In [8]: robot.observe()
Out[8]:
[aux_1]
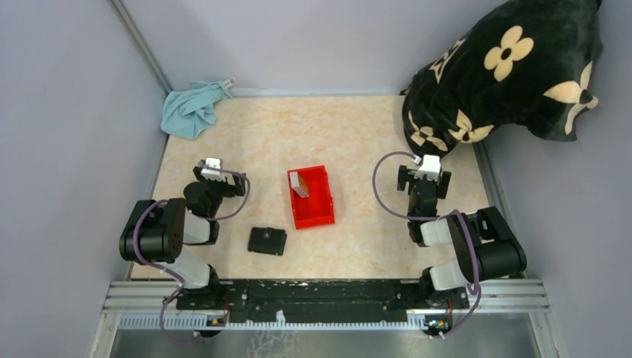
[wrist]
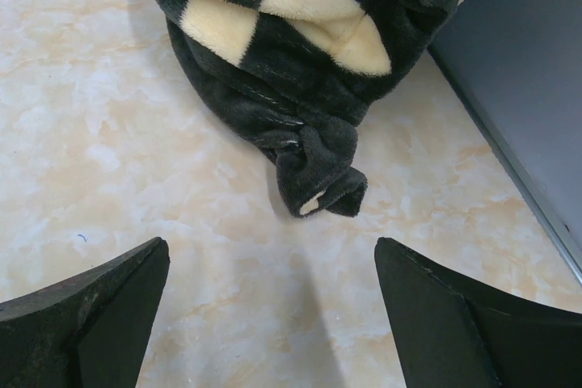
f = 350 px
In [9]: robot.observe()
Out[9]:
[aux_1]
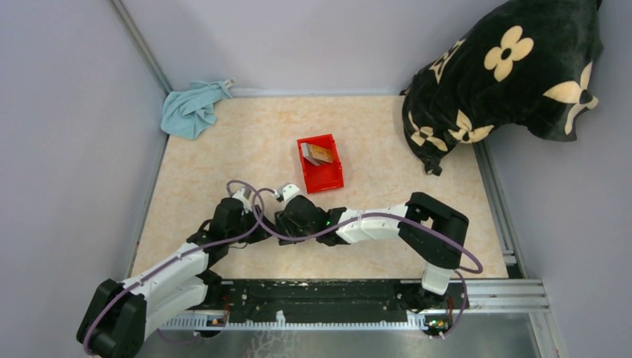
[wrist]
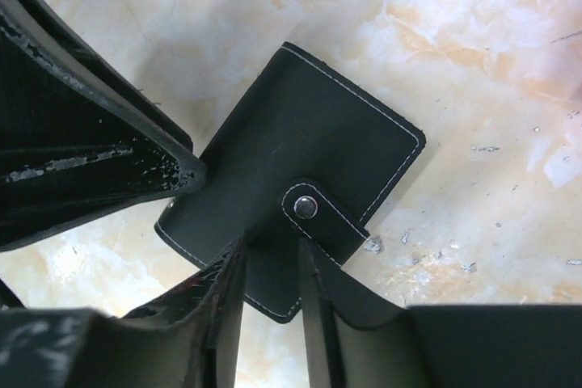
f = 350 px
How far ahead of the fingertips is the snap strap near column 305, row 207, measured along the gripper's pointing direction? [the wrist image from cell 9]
Approx. 1.5 centimetres.
